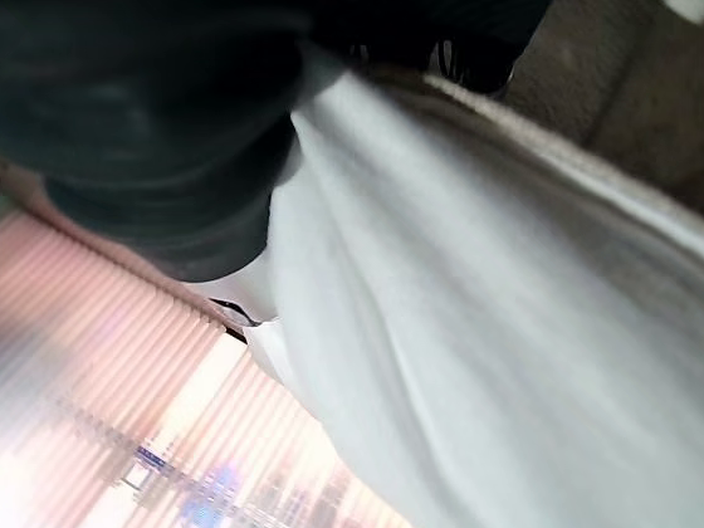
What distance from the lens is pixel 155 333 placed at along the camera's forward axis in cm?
157.9

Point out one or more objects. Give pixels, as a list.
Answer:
- slatted window blind (102,444)
- cloth (494,332)

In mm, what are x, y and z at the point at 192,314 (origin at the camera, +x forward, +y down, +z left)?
(1638, 215, 670)

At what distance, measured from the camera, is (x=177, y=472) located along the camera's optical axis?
1417mm

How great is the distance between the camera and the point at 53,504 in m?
1.30

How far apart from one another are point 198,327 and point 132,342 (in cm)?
25.2

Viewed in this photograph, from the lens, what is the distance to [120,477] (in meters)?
1.37

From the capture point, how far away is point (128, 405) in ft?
4.80

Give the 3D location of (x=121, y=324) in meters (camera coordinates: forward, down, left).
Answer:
(1.563, 0.247, 0.933)

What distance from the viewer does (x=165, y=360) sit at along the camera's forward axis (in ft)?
5.08

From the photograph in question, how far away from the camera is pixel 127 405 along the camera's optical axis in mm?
1461

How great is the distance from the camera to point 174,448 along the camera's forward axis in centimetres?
144.3
